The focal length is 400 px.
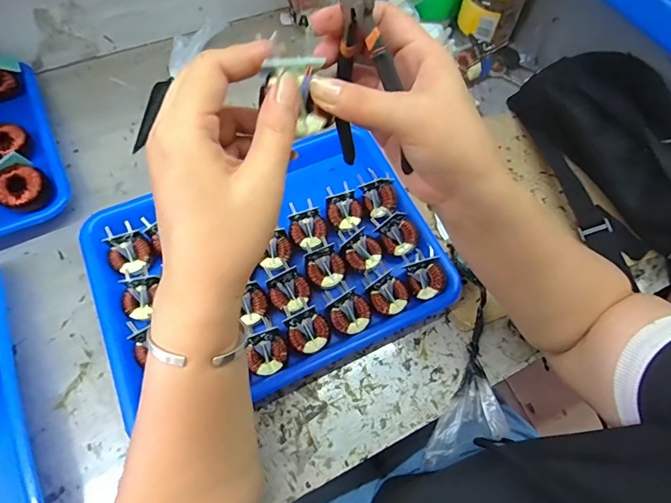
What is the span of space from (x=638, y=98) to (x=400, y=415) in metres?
0.42

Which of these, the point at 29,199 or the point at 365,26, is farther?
the point at 29,199

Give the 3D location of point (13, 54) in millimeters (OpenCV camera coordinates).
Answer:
(-400, -246, 544)

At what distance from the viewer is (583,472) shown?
0.23 metres

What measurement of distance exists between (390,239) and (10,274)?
0.40 meters

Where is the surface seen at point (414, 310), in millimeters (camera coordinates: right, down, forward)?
(83, 61, 411)

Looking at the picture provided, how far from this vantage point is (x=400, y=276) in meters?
0.42

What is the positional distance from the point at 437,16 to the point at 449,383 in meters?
0.54

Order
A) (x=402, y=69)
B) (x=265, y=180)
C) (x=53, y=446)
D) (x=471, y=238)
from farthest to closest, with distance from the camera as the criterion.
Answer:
1. (x=53, y=446)
2. (x=471, y=238)
3. (x=402, y=69)
4. (x=265, y=180)

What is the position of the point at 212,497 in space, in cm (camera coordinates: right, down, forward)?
(-7.8, 15.8, 26.8)

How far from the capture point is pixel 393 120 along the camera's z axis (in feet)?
0.70

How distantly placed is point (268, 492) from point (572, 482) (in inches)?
9.79

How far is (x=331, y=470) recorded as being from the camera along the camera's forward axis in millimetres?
366

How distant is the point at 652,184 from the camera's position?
0.40 metres

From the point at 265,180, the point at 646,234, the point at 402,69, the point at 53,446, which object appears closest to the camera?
the point at 265,180

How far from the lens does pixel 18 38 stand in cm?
53.5

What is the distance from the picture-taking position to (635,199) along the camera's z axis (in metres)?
0.42

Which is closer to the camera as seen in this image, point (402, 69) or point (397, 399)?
point (402, 69)

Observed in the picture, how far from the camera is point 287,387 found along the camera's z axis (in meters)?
0.40

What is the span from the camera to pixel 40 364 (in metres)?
0.41

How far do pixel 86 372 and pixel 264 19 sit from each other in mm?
534

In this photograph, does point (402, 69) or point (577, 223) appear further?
point (577, 223)

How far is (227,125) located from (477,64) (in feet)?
1.36
